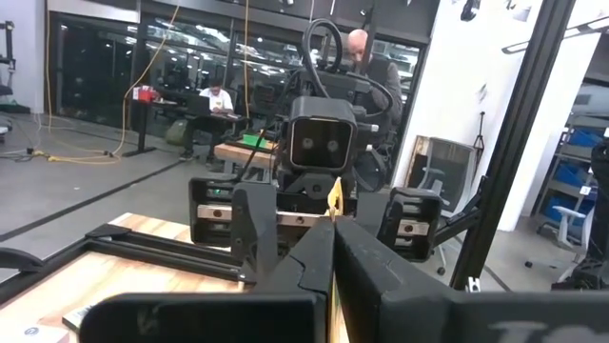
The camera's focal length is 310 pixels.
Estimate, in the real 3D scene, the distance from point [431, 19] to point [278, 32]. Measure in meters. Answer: 2.146 m
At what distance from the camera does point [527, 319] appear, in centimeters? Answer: 3.6 cm
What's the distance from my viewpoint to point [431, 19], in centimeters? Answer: 423.6 cm
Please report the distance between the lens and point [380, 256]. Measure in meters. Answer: 0.073 m
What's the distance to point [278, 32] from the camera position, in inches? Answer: 172.8 in
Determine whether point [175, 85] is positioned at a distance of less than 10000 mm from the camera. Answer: Yes
